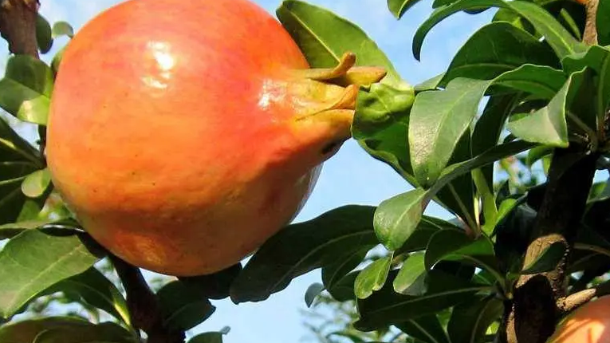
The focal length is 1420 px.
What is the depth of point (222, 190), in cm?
39.4
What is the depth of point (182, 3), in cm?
40.9
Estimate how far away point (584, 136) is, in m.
0.41
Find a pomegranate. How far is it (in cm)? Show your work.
Pixel: (190, 128)
Opposite edges: (49, 170), (384, 71)
Size in pixels = sqrt((384 - 49)^2 + (170 - 71)^2) = 349 px
Actual size ≈ 9.8 cm
Distance = focal length * actual size / size in pixels = 1420 * 9.8 / 349 = 39.9 cm
